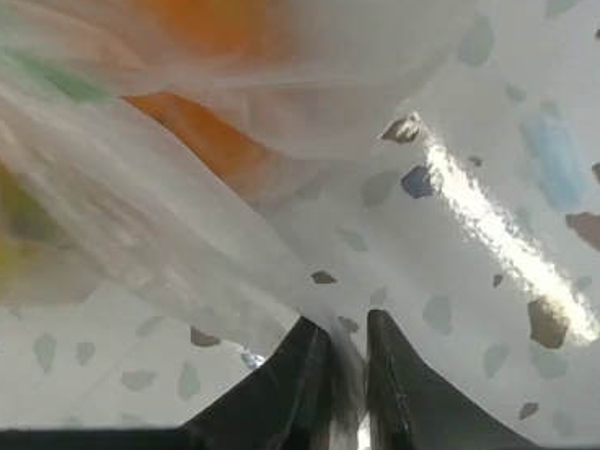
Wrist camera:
I need to know: is pixel x=589, y=424 over 100 millimetres from the camera?
A) Yes B) No
=> A) Yes
Estimate the camera's range to pixel x=245, y=26.
A) 229 millimetres B) 141 millimetres C) 373 millimetres D) 607 millimetres
=> A) 229 millimetres
Along the viewing direction, how far away is pixel x=46, y=247?
A) 77 millimetres B) 247 millimetres C) 167 millimetres D) 113 millimetres
=> B) 247 millimetres
I'd like the distance from the camera to pixel x=455, y=206.
A) 455 millimetres B) 236 millimetres
=> B) 236 millimetres
What's the depth to pixel x=170, y=67?
A) 220 millimetres B) 120 millimetres
=> A) 220 millimetres
Tell me the distance from the viewpoint to pixel x=483, y=12.
A) 228 millimetres B) 161 millimetres C) 323 millimetres
=> A) 228 millimetres
What is the true 3D distance from pixel x=170, y=67 to pixel x=455, y=206?
A) 221 millimetres B) 56 millimetres C) 112 millimetres
=> C) 112 millimetres
